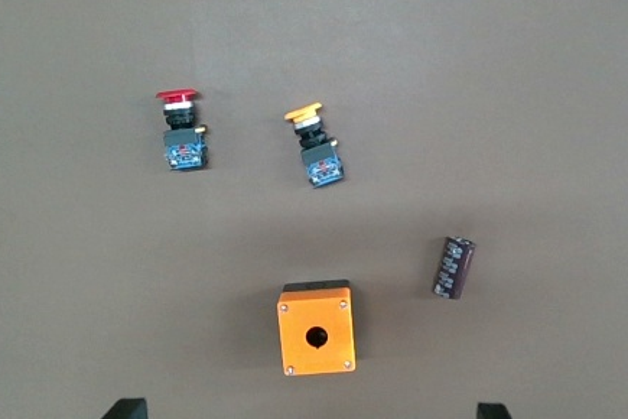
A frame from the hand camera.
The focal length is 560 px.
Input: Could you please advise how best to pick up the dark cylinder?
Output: Grip it gently across its sides
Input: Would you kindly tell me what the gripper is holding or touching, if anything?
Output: Nothing
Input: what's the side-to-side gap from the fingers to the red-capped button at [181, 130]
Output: 156 millimeters left.
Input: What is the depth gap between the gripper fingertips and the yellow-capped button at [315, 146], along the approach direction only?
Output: Approximately 409 millimeters.
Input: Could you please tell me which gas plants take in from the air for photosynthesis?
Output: Carbon dioxide
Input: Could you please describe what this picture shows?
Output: Two push-button switches, one with a red cap and one with a yellow cap, lie on a plain grey surface with an orange box that has a round hole and a dark cylinder with pale markings.
